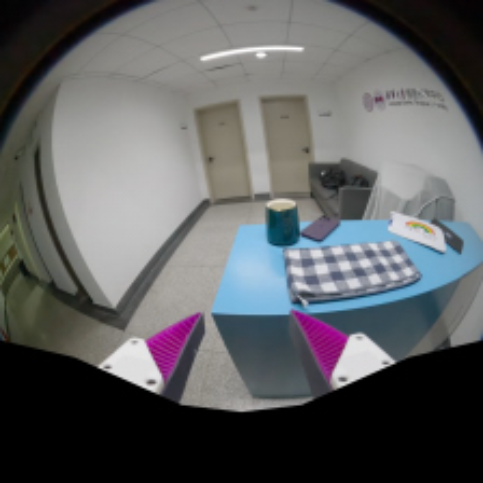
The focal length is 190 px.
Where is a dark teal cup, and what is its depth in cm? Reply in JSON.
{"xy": [283, 221], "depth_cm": 52.3}
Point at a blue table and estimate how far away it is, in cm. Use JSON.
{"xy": [259, 302], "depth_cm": 38.6}
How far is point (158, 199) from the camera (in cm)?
241.0
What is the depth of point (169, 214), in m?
2.697
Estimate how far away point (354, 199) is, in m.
1.701
